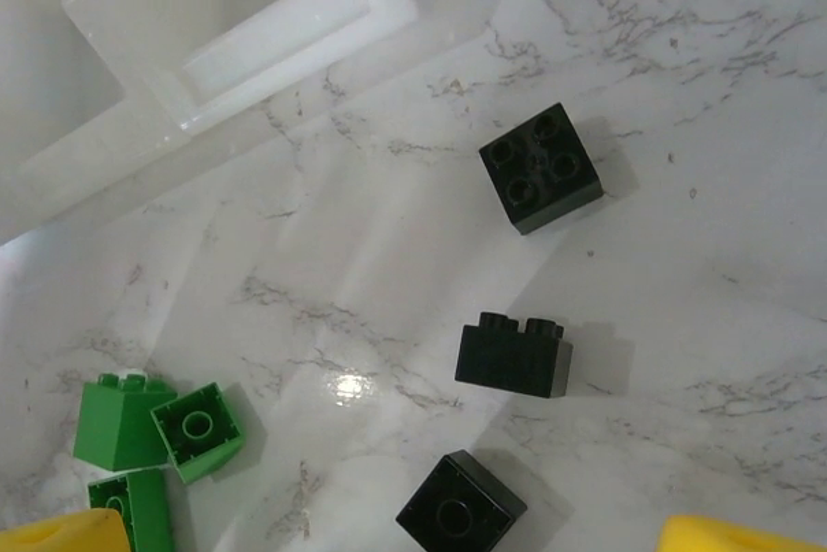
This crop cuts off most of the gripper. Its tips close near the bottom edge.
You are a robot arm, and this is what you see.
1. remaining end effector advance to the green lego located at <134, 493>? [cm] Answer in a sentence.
The remaining forward travel before the fingers are even with the green lego located at <134, 493> is 13.2 cm.
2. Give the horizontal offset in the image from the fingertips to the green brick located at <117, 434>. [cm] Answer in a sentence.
To line the gripper up with the green brick located at <117, 434>, it needs to move 13.0 cm to the left.
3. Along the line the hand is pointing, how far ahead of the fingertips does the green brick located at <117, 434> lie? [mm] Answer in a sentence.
The approach depth from the fingertips to the green brick located at <117, 434> is about 138 mm.
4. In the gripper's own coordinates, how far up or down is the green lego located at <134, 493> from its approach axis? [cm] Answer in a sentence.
The TCP, moving up or down in gripper coordinates to center on the green lego located at <134, 493>, needs to go 10.7 cm down.
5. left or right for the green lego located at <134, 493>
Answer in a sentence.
Relative to my fingers, the green lego located at <134, 493> is on my left.
